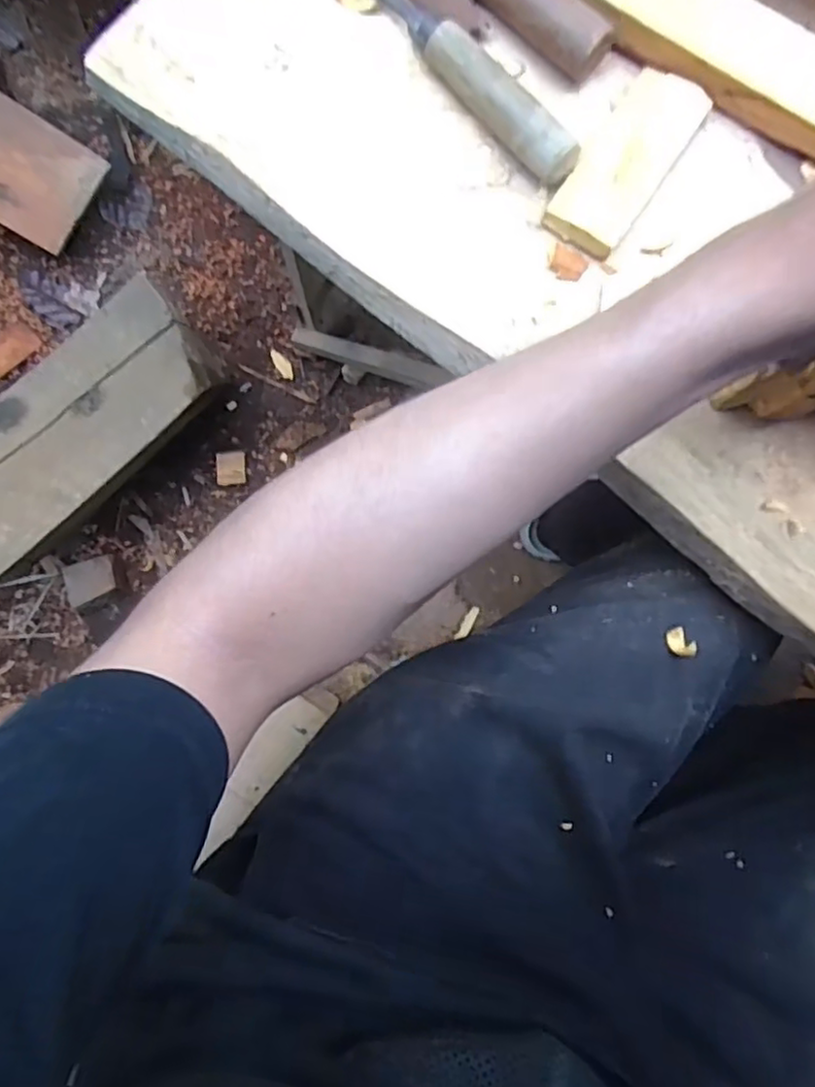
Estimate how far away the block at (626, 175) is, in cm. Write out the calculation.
Edges: (684, 78), (568, 243)
Physical size ≈ 12.3 cm
Size in pixels = sqrt((684 - 568)^2 + (243 - 78)^2) = 202 px
Focal length ≈ 680 px
Distance from the camera = focal length * physical size / size in pixels = 680 * 12.3 / 202 = 41.4 cm
